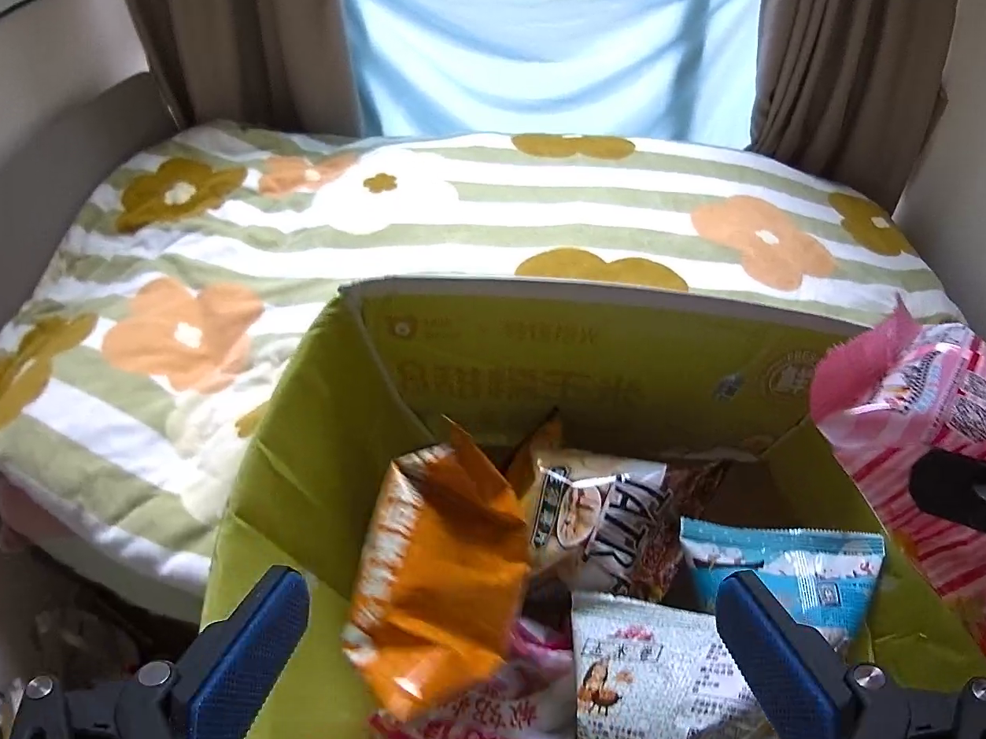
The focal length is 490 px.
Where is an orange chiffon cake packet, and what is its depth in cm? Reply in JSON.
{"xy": [437, 597], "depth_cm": 15.5}
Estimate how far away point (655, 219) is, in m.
0.775
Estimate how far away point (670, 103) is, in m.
1.083
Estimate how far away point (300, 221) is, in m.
0.780
